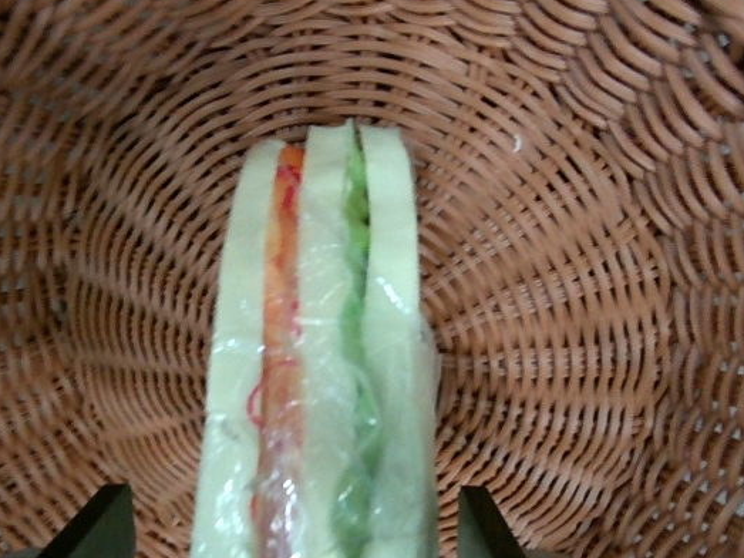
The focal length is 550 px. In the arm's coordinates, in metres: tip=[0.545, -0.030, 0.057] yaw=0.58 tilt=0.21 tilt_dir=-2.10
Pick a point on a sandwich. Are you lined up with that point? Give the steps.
Sandwich: pixel (316, 396)
Going straight down, the gripper lands at: (300, 493)
Gap right in the image ≈ 0.013 m
Gap up in the image ≈ 0.045 m
Image right, in the arm's axes = (cos(yaw), sin(yaw)) = (cos(0.58), sin(0.58)) = (0.836, 0.548)
Image up, in the arm's axes = (-sin(yaw), cos(yaw)) = (-0.548, 0.836)
Move = gap right × image right + gap up × image up = 0.013 × (0.836, 0.548) + 0.045 × (-0.548, 0.836) = (-0.014, 0.045) m
New position = tip + move = (0.545, -0.030) + (-0.014, 0.045) = (0.531, 0.015) m
Length of the move = √((-0.014)² + 0.045²) = 0.047 m
Lined up (within 0.02 m)? 0.047 ≥ 0.02, so no
